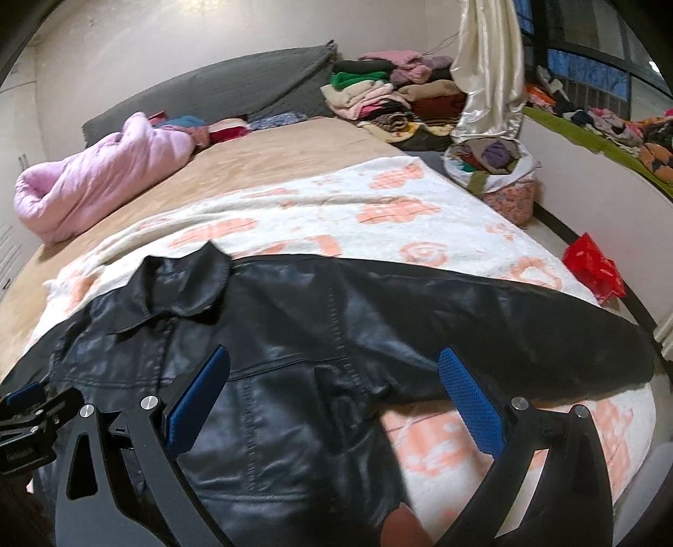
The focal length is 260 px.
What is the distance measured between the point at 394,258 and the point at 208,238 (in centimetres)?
31.1

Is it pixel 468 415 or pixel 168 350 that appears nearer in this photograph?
pixel 468 415

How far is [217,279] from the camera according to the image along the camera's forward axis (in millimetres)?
290

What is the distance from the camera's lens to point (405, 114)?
1.26 meters

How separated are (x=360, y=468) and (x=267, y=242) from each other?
0.32 metres

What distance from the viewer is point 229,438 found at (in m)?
0.17

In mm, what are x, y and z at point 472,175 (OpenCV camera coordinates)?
(714, -527, 1125)

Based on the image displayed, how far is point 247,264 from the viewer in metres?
0.32

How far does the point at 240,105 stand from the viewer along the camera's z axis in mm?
1440

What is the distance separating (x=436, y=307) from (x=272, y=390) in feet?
0.53

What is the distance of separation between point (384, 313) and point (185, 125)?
4.714ft

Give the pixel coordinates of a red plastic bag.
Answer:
[593, 266]

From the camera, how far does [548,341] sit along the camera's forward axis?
0.18 m

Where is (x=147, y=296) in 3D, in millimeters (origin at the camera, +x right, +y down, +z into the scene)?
(-258, 27, 284)

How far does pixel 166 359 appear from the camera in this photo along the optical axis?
8.90 inches

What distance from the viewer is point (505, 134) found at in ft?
3.82

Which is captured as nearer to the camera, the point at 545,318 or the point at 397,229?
the point at 545,318

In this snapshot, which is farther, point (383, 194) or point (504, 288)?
point (383, 194)
